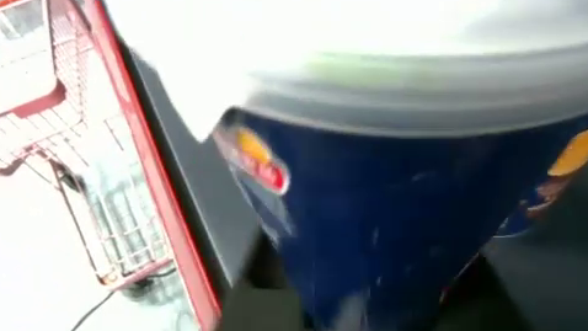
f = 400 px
Looking at this photo, is the spot at (x=9, y=238) or the spot at (x=181, y=316) farther from where the picture was taken? Tell me briefly. Answer: Probably the spot at (x=9, y=238).
Looking at this photo, is the spot at (x=67, y=188) or the spot at (x=124, y=330) farther from where the picture was taken? Tell me briefly. Answer: Probably the spot at (x=67, y=188).
Looking at this photo, is the spot at (x=555, y=324) or the spot at (x=1, y=35) farther from where the picture was taken? Tell me briefly. Answer: Probably the spot at (x=1, y=35).
What is the depth value of the spot at (x=128, y=195)? Answer in a sentence. Answer: I'd say 1.4 m.
How far from the spot at (x=555, y=324) is the spot at (x=1, y=35)? Tell me briefly. Answer: Around 2.3 m.
Can you estimate how far the spot at (x=124, y=330) is from the spot at (x=128, y=195)? Tell me briefly. Answer: 0.4 m or so.
Checking: how far is the spot at (x=67, y=188) from the spot at (x=181, y=316)? Answer in a sentence. Answer: I get 0.6 m.
